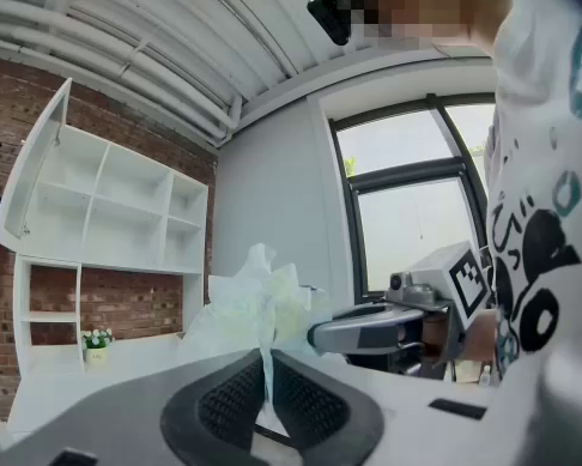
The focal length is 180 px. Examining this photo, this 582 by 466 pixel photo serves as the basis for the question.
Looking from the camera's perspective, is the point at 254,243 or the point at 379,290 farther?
the point at 254,243

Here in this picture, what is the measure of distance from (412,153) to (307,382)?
1665mm

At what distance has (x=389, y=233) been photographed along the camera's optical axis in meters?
1.220

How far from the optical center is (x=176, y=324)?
107.0 cm

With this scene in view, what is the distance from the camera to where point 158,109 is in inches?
44.13

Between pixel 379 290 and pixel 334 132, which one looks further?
pixel 334 132

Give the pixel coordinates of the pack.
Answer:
(253, 303)

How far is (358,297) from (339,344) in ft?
3.749

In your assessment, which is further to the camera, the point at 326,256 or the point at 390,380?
the point at 326,256

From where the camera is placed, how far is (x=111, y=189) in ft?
2.651

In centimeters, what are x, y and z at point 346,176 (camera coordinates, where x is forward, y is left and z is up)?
(142.0, -44.0, 44.6)

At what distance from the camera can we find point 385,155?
4.481 feet

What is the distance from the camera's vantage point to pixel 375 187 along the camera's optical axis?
1.338 m

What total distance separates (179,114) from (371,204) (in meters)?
1.727

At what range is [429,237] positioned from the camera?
108.2 cm

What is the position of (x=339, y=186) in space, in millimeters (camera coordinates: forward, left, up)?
(1171, -313, 303)

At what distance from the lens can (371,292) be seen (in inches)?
45.44

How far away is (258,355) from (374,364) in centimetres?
15.2
